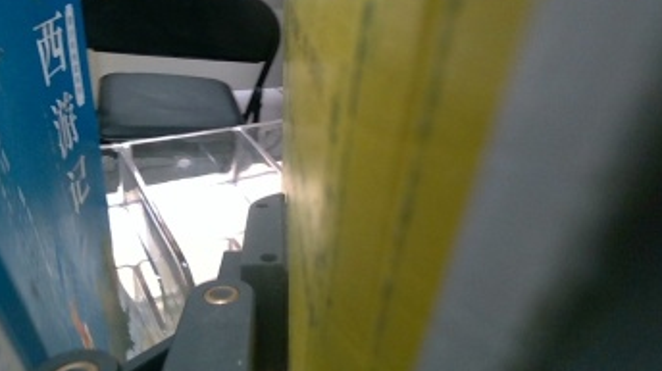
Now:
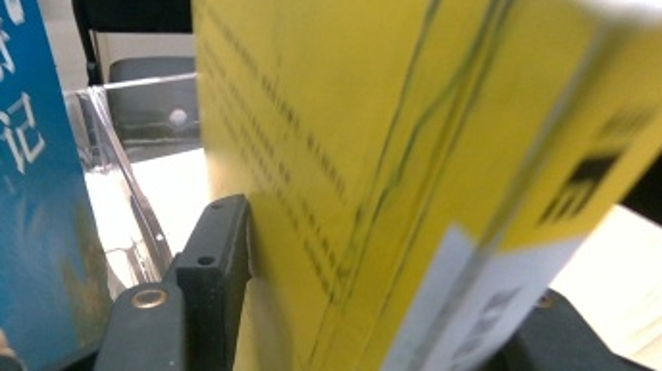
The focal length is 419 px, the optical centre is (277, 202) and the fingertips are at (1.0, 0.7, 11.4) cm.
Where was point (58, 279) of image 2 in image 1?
[96, 290]
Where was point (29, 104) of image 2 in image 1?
[83, 162]
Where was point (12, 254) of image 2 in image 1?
[78, 272]
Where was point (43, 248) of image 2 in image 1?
[88, 267]
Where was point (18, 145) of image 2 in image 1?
[76, 193]
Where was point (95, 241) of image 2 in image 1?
[111, 259]
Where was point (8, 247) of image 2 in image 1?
[76, 266]
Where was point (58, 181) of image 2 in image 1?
[95, 215]
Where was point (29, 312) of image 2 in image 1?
[89, 313]
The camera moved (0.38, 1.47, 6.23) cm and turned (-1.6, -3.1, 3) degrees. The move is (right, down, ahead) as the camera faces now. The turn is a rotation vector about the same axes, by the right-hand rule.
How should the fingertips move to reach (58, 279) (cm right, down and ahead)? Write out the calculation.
Same point in image 1: (96, 290)
Lens distortion: small
Without the rotation = (96, 290) rotated by (1.6, 3.1, -3) degrees = (128, 285)
Shift in x = 128 - 58 = 70 px
Pixels from centre = 128 - 277 = -149 px
Depth = (focal length * move right - pixels from centre * move ahead) / shift = (419 * 0.38 - (-149) * 6.23) / 70 = (159.22 - (-928.27)) / 70 = 1087.49 / 70 = 15.5 cm
Right of the camera = (x - centre x) * depth / focal length = (58 - 277) * 15.5 / 419 = -8.1 cm
Down from the camera = (y - centre y) * depth / focal length = (279 - 202) * 15.5 / 419 = 2.8 cm
Offset = (right, down, depth) - fingertips = (-8.1, 2.8, 15.5) - (1.0, 0.7, 11.4) = (-9.1, 2.1, 4.1) cm
Between the fingers? no
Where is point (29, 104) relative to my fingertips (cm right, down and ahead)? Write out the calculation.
Same point in image 1: (83, 162)
Lens distortion: small
Without the rotation = (83, 162) rotated by (1.6, 3.1, -3) degrees = (107, 161)
Shift in x = 107 - 29 = 78 px
Pixels from centre = 107 - 277 = -170 px
Depth = (focal length * move right - pixels from centre * move ahead) / shift = (419 * 0.38 - (-170) * 6.23) / 78 = (159.22 - (-1059.1)) / 78 = 1218.32 / 78 = 15.6 cm
Right of the camera = (x - centre x) * depth / focal length = (29 - 277) * 15.6 / 419 = -9.2 cm
Down from the camera = (y - centre y) * depth / focal length = (104 - 202) * 15.6 / 419 = -3.6 cm
Offset = (right, down, depth) - fingertips = (-9.2, -3.6, 15.6) - (1.0, 0.7, 11.4) = (-10.2, -4.3, 4.2) cm
Between the fingers? no
